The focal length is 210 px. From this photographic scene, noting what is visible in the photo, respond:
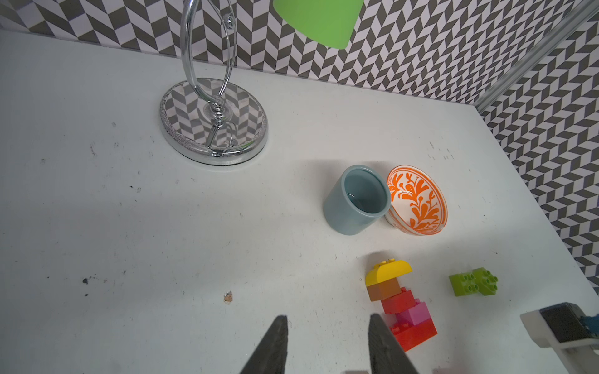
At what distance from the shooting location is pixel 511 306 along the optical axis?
0.380 meters

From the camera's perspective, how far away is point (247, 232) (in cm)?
27.6

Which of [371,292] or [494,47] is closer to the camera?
[371,292]

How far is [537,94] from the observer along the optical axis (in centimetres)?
62.1

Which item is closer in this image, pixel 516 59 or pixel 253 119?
pixel 253 119

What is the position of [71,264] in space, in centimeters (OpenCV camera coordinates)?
(-24.2, 5.7, 20.5)

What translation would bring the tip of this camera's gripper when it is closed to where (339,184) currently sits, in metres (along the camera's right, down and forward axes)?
(0.029, -0.071, 0.178)

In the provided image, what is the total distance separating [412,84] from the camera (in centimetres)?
57.8

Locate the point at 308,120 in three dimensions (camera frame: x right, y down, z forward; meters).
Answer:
(-0.017, -0.146, 0.404)

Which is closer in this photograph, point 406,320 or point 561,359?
point 561,359

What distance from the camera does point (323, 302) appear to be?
0.897 ft

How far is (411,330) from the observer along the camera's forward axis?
267 millimetres

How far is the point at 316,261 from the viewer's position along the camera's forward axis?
0.959 feet

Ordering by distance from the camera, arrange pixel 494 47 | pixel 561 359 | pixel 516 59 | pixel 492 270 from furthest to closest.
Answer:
pixel 516 59 > pixel 494 47 > pixel 492 270 > pixel 561 359

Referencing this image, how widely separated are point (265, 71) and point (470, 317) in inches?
22.04

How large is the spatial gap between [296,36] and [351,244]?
1.211 ft

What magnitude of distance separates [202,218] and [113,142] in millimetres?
146

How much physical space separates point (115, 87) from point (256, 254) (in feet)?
0.991

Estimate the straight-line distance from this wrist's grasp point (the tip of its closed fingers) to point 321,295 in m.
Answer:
0.192

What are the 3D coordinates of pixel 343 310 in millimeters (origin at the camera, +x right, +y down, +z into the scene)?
(32, 135, 277)

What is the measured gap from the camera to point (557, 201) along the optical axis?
59.6 centimetres

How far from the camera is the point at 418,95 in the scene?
2.041ft

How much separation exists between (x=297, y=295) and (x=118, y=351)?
0.175m

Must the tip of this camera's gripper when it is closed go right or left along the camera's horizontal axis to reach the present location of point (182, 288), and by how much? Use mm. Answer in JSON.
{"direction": "left", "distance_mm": 147}

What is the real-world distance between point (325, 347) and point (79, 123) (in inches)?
15.70

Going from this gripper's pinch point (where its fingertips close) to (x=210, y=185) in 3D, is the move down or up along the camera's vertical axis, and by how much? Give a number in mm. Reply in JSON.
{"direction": "up", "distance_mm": 70}

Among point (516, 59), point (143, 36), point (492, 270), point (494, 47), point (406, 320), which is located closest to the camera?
point (406, 320)
